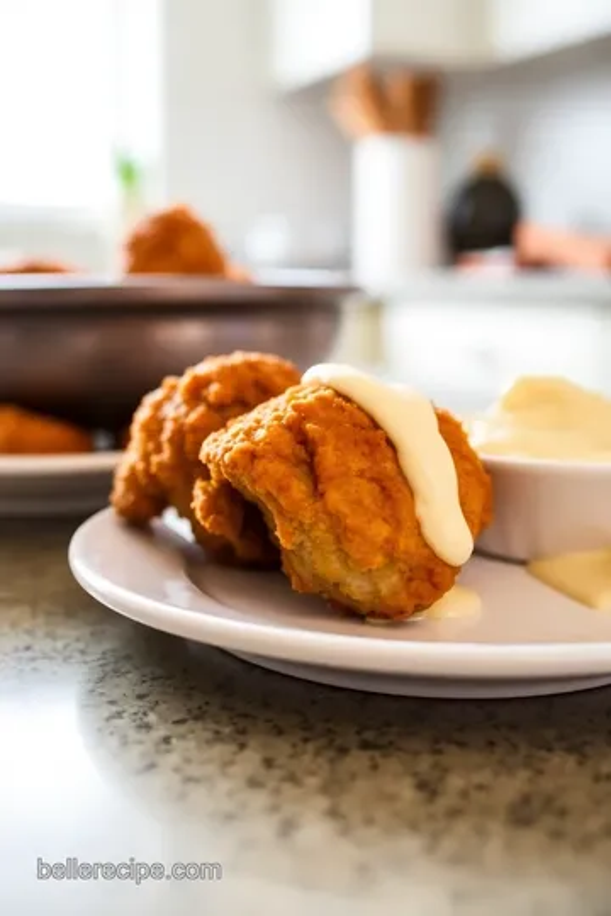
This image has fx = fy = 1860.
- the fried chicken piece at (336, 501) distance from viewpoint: 51.8 cm
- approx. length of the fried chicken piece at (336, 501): 7.8 cm
